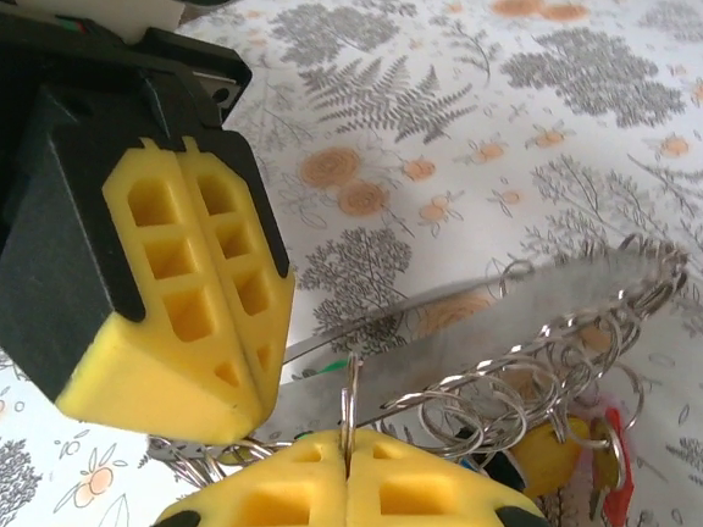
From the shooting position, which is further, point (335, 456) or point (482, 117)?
point (482, 117)

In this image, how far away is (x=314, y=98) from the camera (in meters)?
0.367

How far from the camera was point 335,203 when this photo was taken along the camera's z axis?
0.282m

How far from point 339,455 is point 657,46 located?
369 mm

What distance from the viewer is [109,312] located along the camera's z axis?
8.1cm

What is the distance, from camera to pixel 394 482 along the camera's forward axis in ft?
0.232

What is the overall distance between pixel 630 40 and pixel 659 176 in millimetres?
147

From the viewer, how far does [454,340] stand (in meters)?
0.203

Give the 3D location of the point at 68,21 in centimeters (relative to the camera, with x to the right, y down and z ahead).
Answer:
(-6.7, -5.8, 11.2)

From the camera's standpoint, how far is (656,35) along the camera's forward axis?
1.099 ft

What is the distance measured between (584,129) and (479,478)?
0.878 ft

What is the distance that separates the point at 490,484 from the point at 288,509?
0.030 meters

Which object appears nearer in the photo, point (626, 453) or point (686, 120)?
point (626, 453)

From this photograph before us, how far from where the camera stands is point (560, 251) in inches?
8.98

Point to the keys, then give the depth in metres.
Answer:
(612, 475), 0.161 metres

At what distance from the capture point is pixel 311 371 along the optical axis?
21.0cm

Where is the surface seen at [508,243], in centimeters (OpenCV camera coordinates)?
(7.7, -1.0, 23.7)

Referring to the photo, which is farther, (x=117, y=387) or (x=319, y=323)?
(x=319, y=323)
